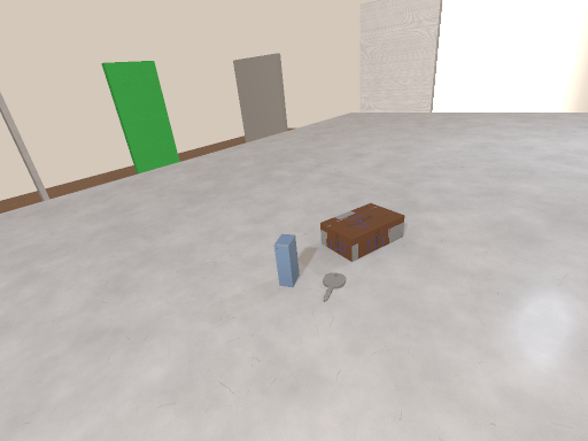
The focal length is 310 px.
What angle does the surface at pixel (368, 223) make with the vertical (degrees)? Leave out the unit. 89
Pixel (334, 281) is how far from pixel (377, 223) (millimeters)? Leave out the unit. 104
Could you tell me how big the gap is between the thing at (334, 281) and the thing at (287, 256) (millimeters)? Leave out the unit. 30
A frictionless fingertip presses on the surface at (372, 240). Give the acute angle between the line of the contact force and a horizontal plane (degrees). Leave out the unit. 0
